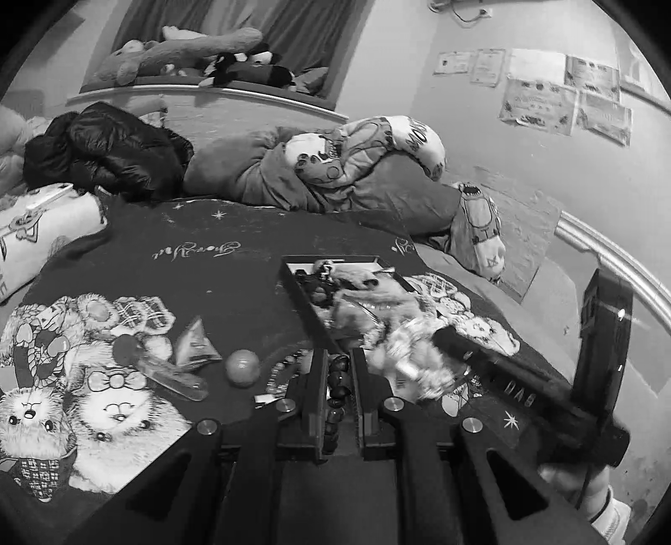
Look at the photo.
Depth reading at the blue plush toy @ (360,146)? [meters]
roughly 0.725 m
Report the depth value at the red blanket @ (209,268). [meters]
roughly 0.412 m
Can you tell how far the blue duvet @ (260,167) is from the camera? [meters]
roughly 0.711 m
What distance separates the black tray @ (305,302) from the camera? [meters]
roughly 0.352 m
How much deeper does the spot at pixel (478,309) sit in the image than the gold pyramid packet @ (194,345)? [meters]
roughly 0.273 m
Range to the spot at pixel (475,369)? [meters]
roughly 0.144 m
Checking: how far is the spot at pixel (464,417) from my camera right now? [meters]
roughly 0.275 m
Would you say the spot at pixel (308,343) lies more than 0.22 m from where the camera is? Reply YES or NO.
YES
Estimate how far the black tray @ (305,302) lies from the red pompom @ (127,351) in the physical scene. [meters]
roughly 0.244 m
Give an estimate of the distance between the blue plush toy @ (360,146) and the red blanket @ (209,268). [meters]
roughly 0.598 m
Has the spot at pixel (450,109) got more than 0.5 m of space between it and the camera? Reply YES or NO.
YES
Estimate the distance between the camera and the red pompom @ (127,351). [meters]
roughly 0.211 m
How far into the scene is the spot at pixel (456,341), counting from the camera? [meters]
roughly 0.185 m
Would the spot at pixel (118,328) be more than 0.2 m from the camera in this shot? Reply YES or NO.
YES
